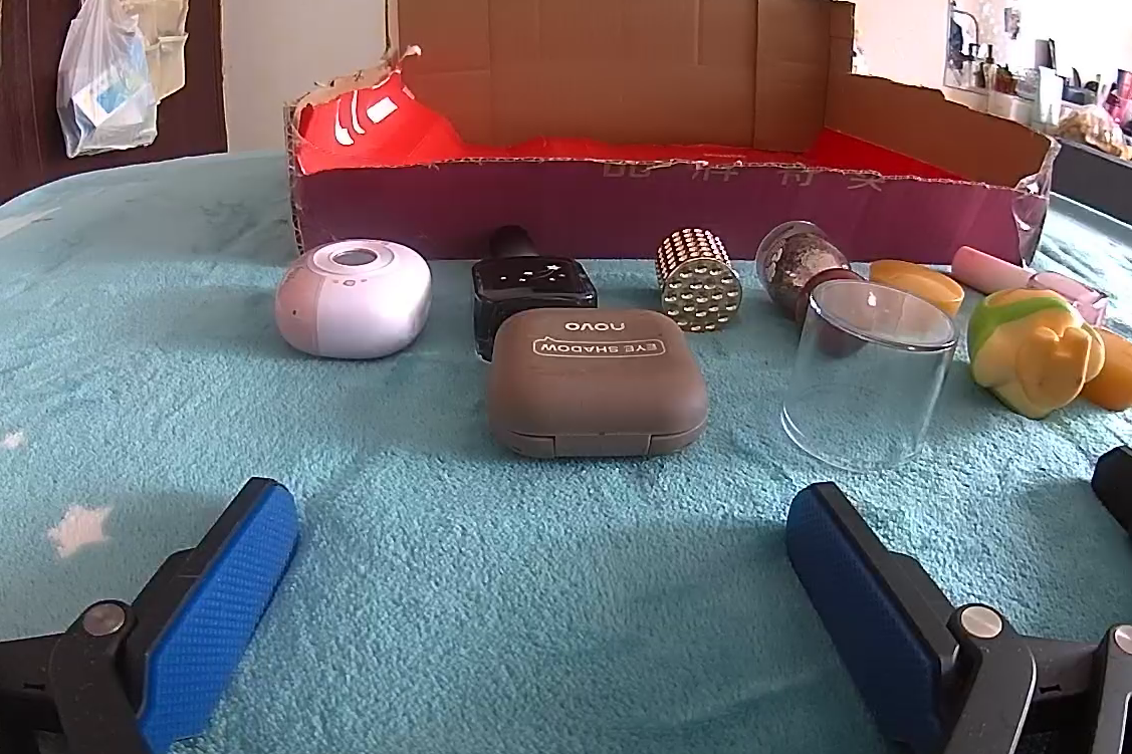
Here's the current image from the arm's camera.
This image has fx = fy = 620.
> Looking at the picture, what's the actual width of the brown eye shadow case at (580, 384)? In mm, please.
46 mm
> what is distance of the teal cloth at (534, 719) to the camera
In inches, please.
2.9 in
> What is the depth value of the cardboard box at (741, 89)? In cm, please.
45.6 cm
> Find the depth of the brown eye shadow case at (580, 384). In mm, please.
127 mm
